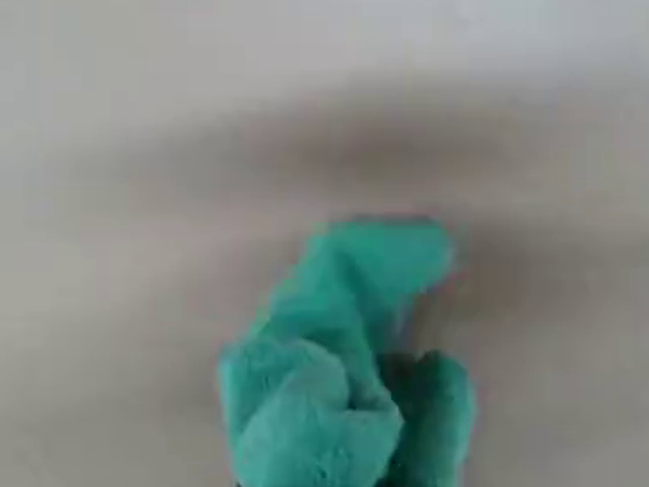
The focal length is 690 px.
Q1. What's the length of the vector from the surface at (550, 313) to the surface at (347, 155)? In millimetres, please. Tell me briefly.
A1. Looks like 89 millimeters.

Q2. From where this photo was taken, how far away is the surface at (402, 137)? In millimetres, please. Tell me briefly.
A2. Depth: 227 millimeters.

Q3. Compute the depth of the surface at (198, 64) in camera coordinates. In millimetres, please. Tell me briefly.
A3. About 231 millimeters.

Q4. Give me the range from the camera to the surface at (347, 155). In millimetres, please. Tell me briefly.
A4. Maybe 231 millimeters.

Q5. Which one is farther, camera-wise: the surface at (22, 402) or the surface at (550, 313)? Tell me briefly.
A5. That would be the surface at (22, 402).

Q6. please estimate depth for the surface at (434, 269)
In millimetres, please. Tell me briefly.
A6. Close to 225 millimeters.

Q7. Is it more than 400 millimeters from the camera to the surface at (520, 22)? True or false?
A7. false

